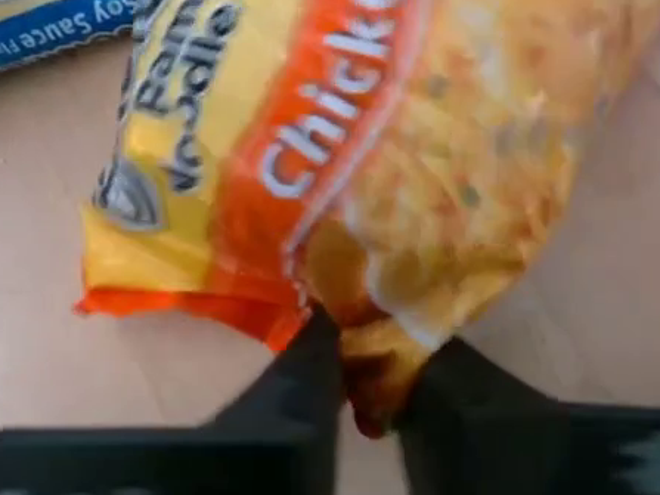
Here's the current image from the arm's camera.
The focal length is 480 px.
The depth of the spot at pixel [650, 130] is 113 millimetres.
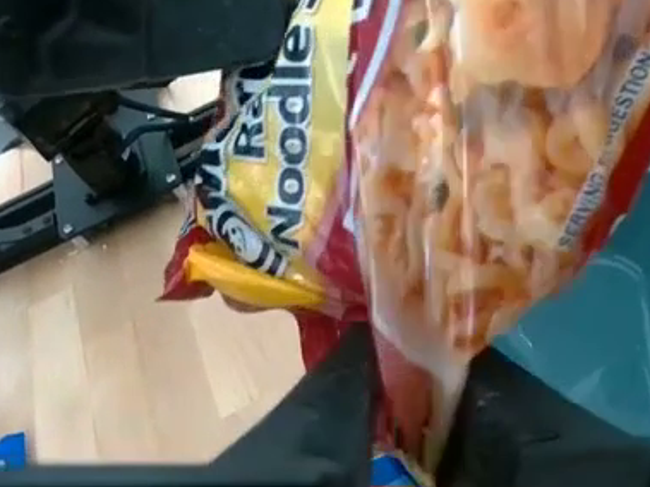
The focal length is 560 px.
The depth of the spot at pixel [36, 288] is 531 millimetres.
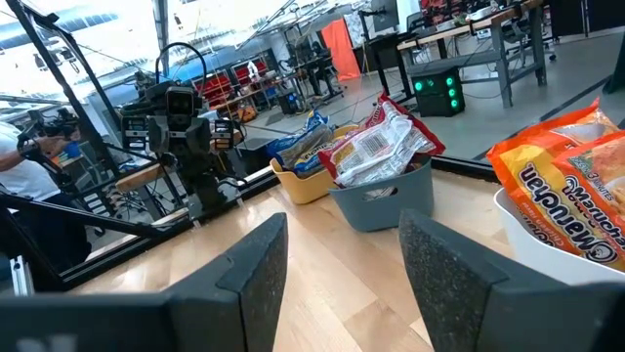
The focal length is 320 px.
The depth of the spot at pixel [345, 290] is 361 millimetres.
